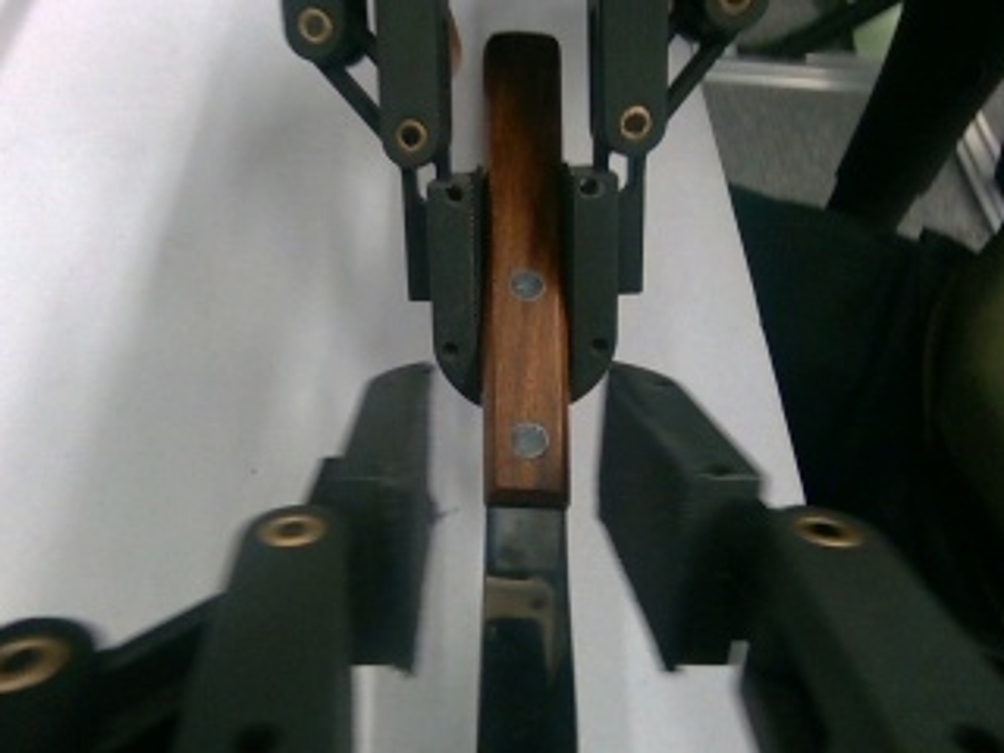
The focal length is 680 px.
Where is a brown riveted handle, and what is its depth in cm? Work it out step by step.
Pixel: (525, 365)
Opposite edges: (487, 271), (560, 271)
Size in the image = 560 - 487 = 73 px
Physical size ≈ 1.1 cm
Distance = focal length × physical size / size in the image = 680 × 1.1 / 73 = 10.2 cm
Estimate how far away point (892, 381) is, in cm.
25.7
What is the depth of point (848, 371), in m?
0.262
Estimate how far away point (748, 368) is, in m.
0.179
